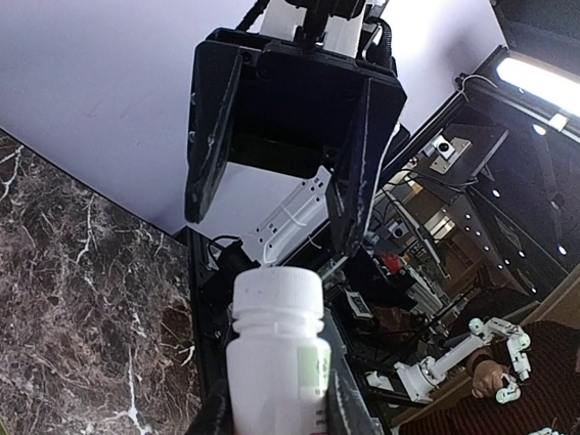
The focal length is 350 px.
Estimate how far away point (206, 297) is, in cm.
63.3
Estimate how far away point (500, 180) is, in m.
4.57
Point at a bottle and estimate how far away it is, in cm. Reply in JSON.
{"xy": [277, 360], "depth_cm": 8.0}
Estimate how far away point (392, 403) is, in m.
0.88
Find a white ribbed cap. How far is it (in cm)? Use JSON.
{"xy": [271, 287], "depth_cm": 9.0}
